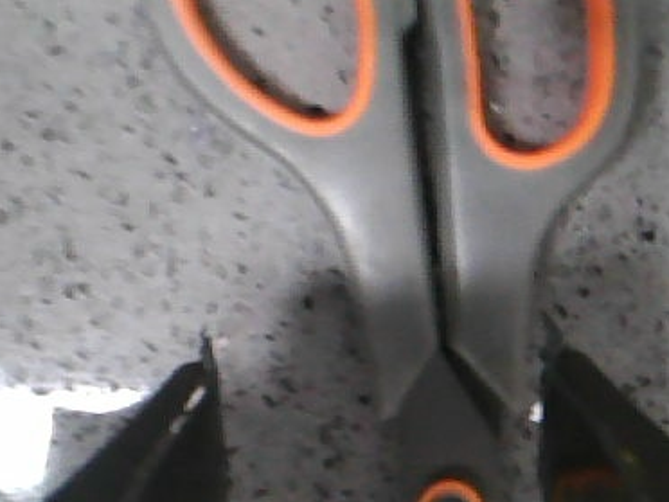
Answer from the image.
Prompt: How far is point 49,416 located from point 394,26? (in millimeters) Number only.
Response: 84

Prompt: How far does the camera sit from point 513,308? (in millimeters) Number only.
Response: 141

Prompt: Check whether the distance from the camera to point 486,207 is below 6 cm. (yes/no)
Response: No

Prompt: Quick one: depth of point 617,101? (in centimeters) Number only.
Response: 14

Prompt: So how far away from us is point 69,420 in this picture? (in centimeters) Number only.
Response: 15

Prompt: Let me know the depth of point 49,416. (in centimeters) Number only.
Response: 15

